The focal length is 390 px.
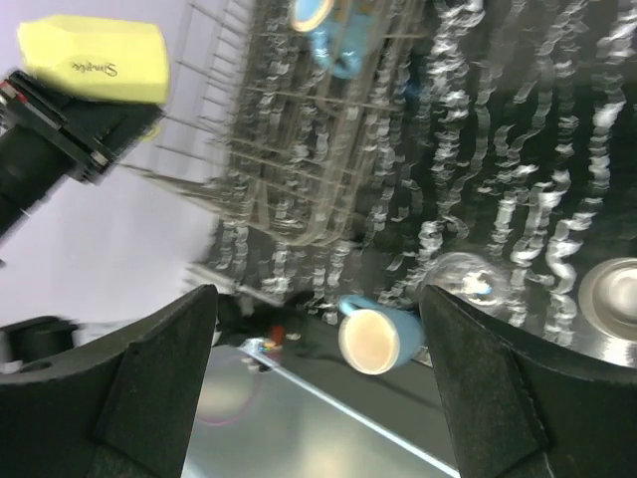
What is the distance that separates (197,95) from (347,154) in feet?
1.43

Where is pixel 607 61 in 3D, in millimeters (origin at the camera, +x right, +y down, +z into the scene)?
(330, -210, 446)

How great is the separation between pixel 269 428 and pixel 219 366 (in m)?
0.19

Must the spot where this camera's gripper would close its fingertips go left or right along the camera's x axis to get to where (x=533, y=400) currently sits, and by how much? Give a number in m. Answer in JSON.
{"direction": "right", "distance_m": 0.040}

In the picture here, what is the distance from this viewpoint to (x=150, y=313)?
920mm

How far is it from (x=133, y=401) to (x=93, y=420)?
1.5 centimetres

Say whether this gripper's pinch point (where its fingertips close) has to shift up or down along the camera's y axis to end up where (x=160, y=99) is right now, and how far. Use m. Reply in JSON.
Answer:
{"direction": "up", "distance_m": 0.158}

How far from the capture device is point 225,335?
663 millimetres

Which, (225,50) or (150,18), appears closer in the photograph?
(150,18)

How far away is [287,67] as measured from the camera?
792 mm

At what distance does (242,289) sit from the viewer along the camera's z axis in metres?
0.84

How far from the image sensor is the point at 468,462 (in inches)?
4.05

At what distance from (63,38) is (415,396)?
581 millimetres

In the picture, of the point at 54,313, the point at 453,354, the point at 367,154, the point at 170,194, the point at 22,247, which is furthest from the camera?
the point at 170,194

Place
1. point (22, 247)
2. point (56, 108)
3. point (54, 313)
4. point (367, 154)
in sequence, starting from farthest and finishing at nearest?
point (54, 313) > point (22, 247) > point (367, 154) > point (56, 108)

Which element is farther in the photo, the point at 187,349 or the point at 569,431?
the point at 187,349

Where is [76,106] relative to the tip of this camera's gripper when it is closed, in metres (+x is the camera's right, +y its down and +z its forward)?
(-0.212, -0.139, 0.186)

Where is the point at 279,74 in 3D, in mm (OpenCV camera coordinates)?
(-90, -351, 807)

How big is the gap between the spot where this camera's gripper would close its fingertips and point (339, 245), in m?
0.53

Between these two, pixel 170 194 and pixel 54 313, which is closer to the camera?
pixel 54 313

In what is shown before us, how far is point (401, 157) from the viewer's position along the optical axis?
2.001 ft

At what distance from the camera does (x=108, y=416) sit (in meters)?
0.07

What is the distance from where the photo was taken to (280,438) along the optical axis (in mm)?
733

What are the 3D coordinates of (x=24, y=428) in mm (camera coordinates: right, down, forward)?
(-42, 26, 55)

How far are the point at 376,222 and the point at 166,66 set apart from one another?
0.38m

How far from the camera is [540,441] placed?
0.07m

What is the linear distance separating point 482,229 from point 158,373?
501mm
